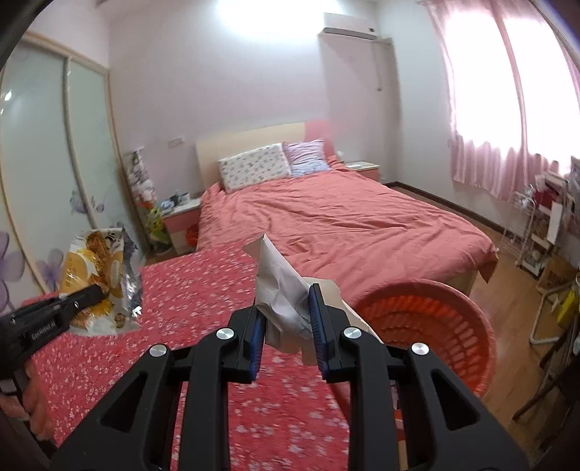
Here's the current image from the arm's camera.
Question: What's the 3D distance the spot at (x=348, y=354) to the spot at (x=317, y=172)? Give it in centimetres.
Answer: Looks like 218.1 cm.

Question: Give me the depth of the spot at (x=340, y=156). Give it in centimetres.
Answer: Close to 245.1 cm.

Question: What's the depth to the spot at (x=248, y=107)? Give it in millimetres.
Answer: 2022 mm from the camera.

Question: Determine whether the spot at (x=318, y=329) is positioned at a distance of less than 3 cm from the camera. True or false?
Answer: false

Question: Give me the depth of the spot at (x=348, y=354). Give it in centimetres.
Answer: Roughly 6.7 cm from the viewpoint.

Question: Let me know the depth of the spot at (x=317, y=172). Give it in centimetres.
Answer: Looks like 212.7 cm.

